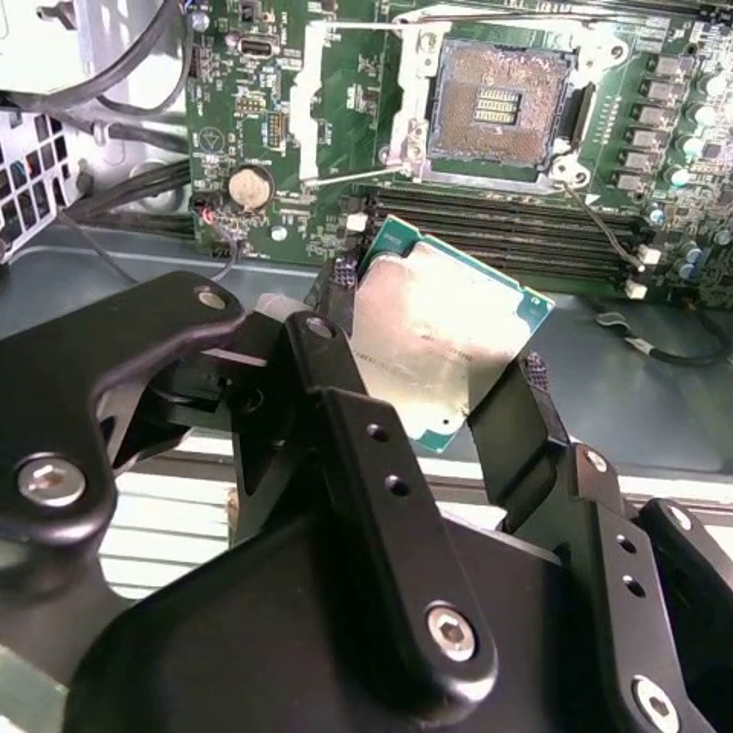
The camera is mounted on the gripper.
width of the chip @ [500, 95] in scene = 6 cm.
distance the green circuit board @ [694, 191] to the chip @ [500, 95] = 11 cm.
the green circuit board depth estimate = 30 cm.
